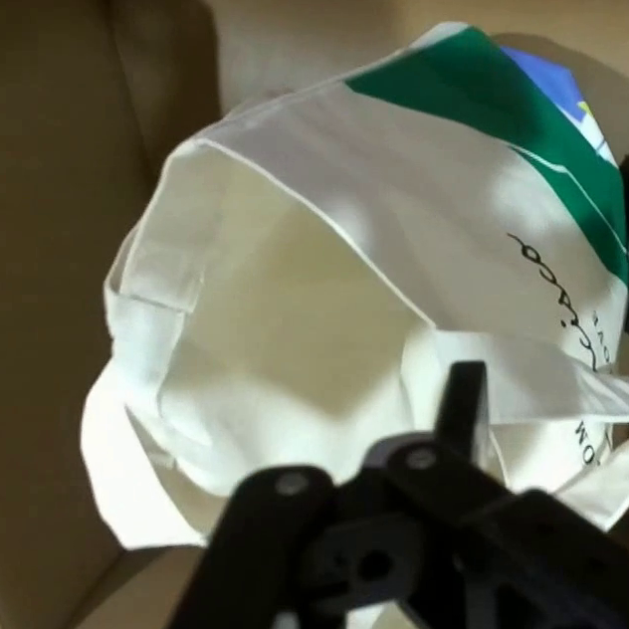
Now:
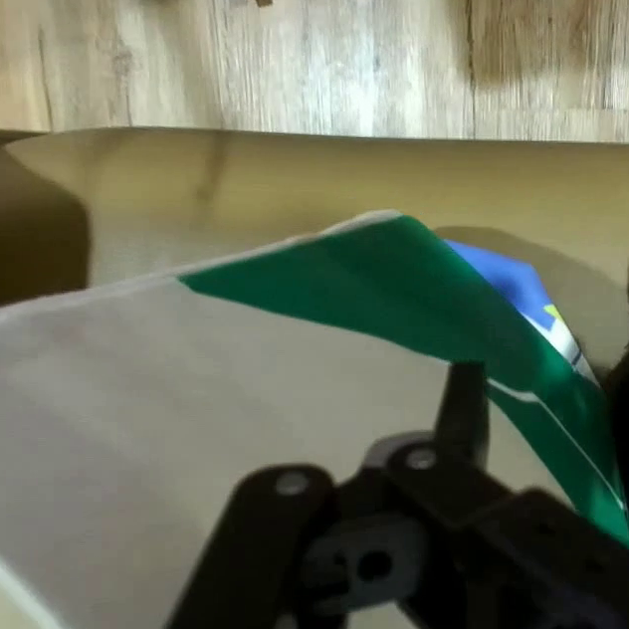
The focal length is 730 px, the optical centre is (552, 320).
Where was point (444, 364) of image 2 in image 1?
[504, 145]
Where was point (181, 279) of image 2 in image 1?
[346, 83]
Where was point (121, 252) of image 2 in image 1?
[241, 46]
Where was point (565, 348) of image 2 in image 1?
[592, 137]
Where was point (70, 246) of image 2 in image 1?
[201, 40]
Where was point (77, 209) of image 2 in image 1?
[203, 9]
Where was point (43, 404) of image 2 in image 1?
[318, 151]
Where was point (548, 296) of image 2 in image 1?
[581, 94]
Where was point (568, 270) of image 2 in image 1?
[598, 72]
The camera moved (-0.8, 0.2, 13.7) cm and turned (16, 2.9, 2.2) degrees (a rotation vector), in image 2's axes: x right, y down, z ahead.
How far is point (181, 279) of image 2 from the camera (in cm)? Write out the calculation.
Match in image 1: (346, 83)
Lens distortion: small
Corrected for the turn = (346, 83) rotated by (-16, -2.9, -2.2) degrees = (311, 301)
Shift in x = 311 - 181 = 130 px
Pixels from centre = 311 - 552 = -241 px
Depth = (focal length · move right - pixels from centre · move ahead) / shift = (730 · (-0.8) - (-241) · 13.7) / 130 = (-584 - (-3301.7)) / 130 = 2717.7 / 130 = 20.9 cm
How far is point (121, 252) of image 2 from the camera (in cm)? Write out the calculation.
Match in image 1: (241, 46)
Lens distortion: small
Corrected for the turn = (241, 46) rotated by (-16, -2.9, -2.2) degrees = (210, 270)
Shift in x = 210 - 121 = 89 px
Pixels from centre = 210 - 552 = -342 px
Depth = (focal length · move right - pixels from centre · move ahead) / shift = (730 · (-0.8) - (-342) · 13.7) / 89 = (-584 - (-4685.4)) / 89 = 4101.4 / 89 = 46.1 cm
